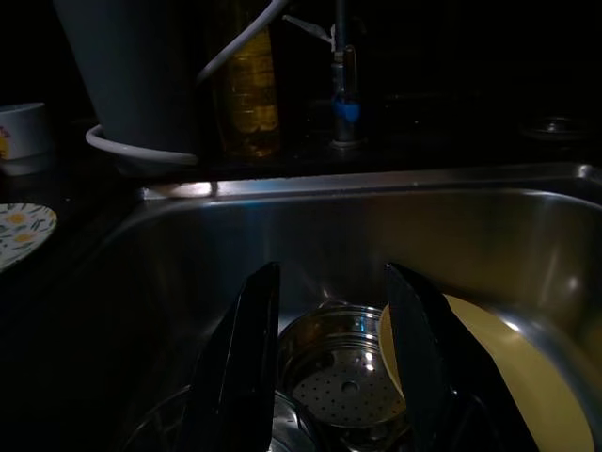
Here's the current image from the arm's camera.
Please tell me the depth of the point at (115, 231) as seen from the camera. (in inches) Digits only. 15.3
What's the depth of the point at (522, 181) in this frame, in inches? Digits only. 16.2
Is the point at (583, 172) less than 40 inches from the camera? Yes
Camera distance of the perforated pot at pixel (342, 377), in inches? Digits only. 17.0
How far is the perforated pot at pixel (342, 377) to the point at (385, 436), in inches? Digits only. 3.8
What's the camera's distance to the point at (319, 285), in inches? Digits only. 19.1
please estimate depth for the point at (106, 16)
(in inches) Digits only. 14.4
